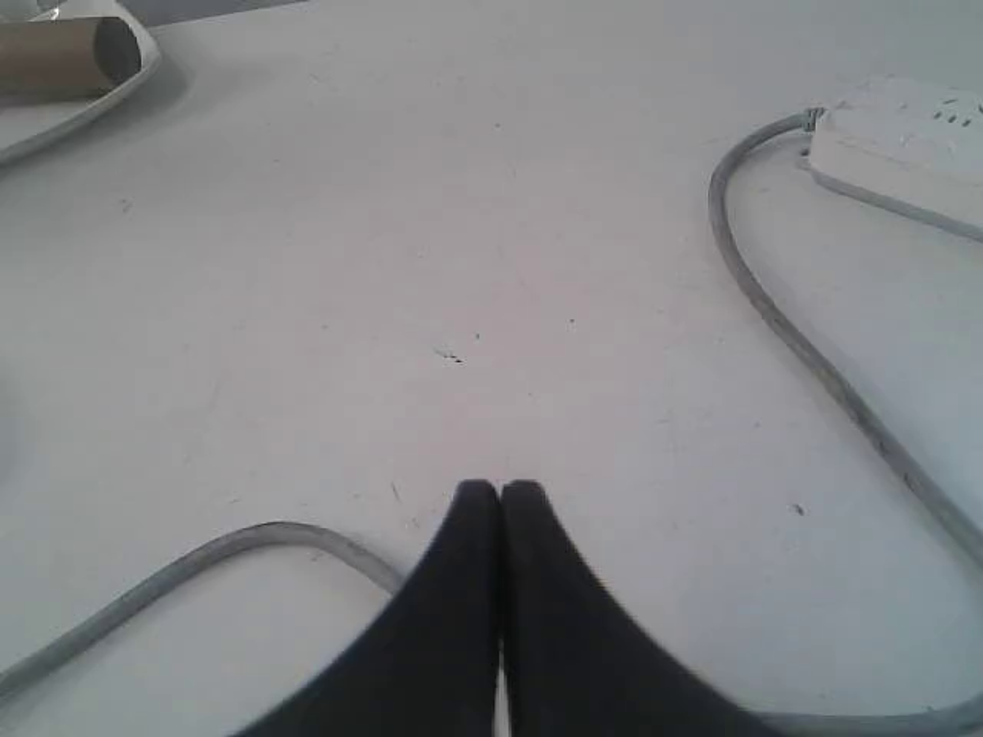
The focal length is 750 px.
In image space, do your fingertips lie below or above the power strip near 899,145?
below

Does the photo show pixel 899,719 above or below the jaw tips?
below

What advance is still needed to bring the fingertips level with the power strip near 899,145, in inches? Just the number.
9.6

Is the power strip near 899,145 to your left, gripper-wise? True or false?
false

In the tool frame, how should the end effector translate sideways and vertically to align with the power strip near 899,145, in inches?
7.0 right, 1.3 up

